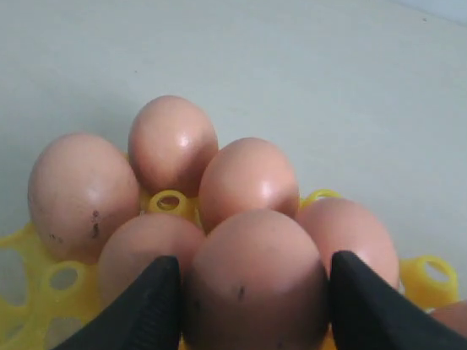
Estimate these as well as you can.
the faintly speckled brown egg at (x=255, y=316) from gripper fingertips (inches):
0.8
